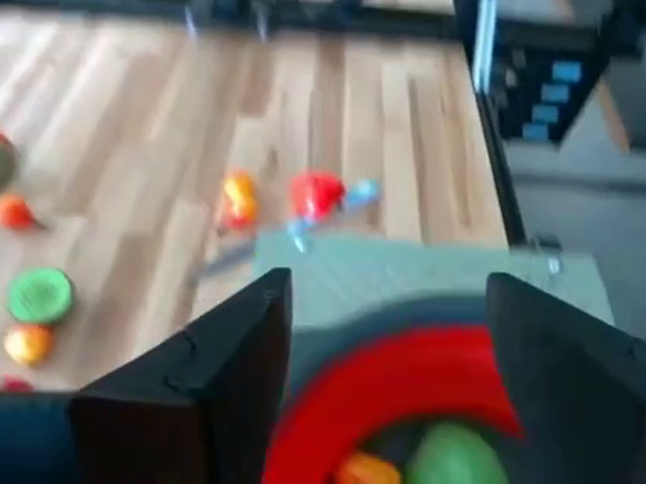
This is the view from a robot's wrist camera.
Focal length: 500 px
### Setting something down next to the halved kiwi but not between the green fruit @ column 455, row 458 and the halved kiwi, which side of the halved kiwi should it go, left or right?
left

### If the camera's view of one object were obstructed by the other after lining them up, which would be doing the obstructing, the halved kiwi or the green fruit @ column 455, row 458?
the green fruit

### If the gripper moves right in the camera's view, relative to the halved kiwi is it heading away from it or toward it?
away from it

